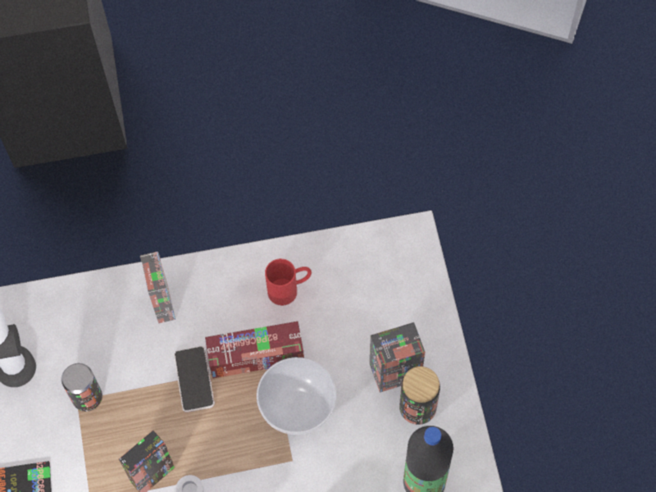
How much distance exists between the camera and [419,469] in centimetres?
254.6

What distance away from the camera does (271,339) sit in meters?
2.822

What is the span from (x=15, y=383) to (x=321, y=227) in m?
1.381

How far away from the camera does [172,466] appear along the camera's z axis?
9.062ft

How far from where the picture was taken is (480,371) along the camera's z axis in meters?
3.803

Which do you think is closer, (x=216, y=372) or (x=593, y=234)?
(x=216, y=372)

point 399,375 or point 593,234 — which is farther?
point 593,234

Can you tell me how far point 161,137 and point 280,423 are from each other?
62.27 inches

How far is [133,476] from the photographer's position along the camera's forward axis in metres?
2.628

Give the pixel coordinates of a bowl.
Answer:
(296,396)

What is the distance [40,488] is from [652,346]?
1.869 metres

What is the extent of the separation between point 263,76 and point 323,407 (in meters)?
1.687

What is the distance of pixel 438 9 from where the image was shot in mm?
4348

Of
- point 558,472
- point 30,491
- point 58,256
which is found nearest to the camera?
point 30,491

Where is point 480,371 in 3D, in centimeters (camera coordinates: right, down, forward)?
(43.1, 35.7, 380.2)

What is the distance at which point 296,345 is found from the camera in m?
2.815

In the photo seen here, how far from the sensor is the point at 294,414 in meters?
2.821

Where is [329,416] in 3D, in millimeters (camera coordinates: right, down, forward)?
(3, 349, 2750)

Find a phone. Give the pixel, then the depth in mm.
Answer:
(193,379), 2854 mm
